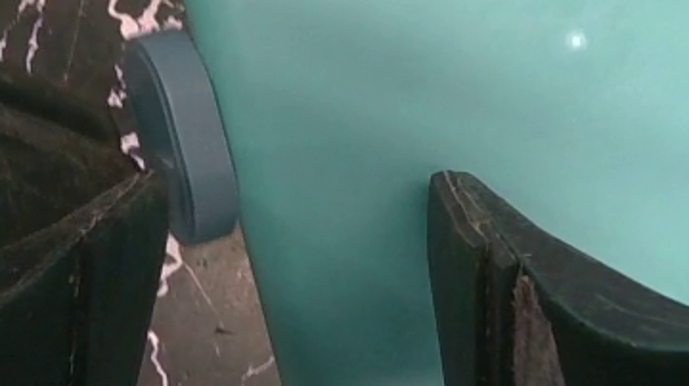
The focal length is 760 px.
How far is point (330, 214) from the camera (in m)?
0.15
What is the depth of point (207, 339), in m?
0.31
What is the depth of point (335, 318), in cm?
15.4
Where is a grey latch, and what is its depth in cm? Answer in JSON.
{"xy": [171, 96], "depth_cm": 15.0}
